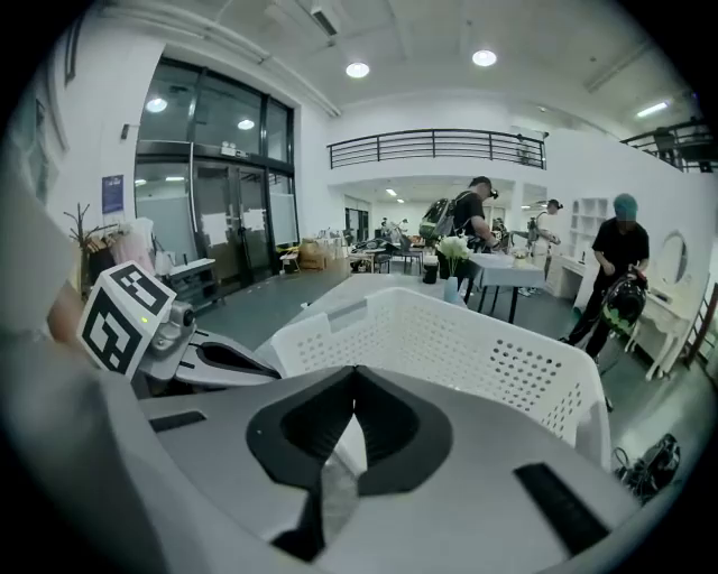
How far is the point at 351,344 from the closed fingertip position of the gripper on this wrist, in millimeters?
194

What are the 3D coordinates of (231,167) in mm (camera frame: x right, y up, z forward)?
(-2449, 2259, 2405)

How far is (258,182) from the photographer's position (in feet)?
10.015

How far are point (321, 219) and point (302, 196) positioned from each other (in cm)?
90.4

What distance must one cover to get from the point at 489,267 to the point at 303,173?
4.599 meters

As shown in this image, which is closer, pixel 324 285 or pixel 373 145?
pixel 324 285

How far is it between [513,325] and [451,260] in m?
0.583

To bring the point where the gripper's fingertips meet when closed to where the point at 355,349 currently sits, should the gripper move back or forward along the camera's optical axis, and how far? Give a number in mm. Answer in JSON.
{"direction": "forward", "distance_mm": 194}

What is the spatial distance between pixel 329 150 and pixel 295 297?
4849 millimetres

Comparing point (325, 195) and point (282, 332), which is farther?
point (325, 195)

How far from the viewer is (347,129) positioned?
13.393 ft

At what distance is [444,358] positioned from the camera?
28.2 cm

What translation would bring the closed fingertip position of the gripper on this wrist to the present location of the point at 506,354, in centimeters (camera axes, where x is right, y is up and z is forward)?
(22.7, -5.2, 8.9)

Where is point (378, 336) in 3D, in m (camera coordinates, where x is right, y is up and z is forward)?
(0.040, -0.106, 0.335)

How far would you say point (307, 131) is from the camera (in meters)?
3.603

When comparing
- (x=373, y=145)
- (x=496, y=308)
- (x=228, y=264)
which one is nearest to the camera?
(x=496, y=308)

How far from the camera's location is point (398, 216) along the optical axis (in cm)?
586.4

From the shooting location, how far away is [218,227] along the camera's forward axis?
2.473 metres

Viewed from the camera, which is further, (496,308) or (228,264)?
(228,264)

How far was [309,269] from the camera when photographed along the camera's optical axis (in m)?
4.089

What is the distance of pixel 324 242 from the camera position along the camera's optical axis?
169.27 inches

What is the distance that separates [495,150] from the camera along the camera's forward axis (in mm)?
2830

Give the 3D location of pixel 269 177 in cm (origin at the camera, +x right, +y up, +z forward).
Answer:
(-211.7, 254.7, 335.3)

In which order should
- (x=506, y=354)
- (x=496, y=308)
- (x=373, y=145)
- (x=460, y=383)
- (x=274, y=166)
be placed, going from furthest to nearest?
1. (x=373, y=145)
2. (x=274, y=166)
3. (x=496, y=308)
4. (x=460, y=383)
5. (x=506, y=354)

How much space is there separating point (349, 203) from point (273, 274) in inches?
144.41

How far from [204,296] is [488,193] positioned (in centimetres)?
419.2

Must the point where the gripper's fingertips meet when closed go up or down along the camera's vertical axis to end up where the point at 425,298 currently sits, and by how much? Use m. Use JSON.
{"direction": "up", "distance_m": 0.028}
